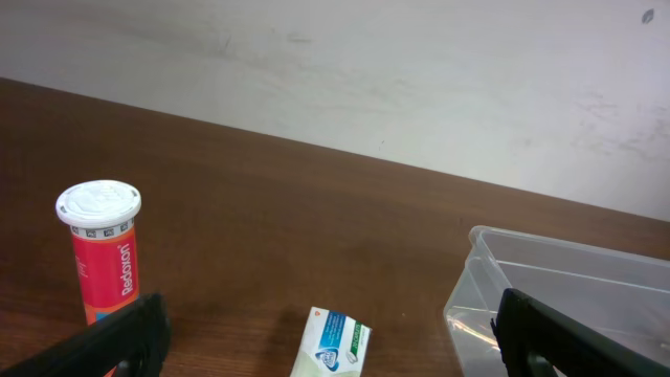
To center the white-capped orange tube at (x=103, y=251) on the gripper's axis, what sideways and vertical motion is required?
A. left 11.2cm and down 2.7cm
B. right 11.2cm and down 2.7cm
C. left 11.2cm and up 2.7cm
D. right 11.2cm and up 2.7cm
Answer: A.
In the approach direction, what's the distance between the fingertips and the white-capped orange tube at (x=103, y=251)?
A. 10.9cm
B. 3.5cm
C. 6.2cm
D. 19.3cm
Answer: C.
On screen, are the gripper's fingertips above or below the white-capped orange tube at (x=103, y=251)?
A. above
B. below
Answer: B.
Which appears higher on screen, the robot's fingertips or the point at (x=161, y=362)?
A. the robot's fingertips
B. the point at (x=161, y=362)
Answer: A.
